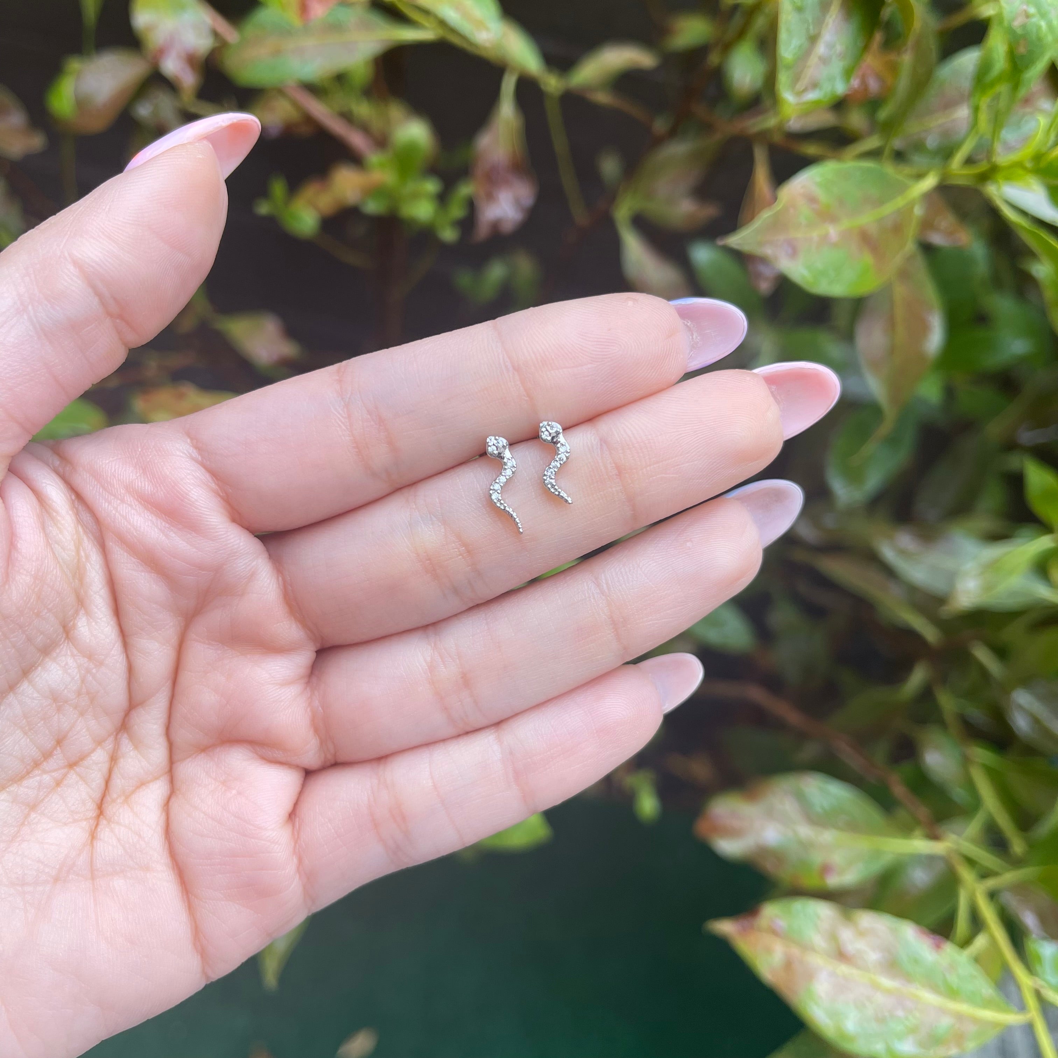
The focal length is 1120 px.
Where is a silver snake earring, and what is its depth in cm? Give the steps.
Pixel: (505, 474)
Edge pixels: (496, 437), (519, 531)
Span in pixels = sqrt((519 - 496)^2 + (531 - 437)^2) = 97 px
Actual span: about 1.4 cm
Distance from the camera = focal length * actual span / span in pixels = 1120 * 1.4 / 97 = 16.2 cm
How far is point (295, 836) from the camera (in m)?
0.161
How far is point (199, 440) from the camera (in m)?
0.153
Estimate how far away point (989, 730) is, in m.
0.203
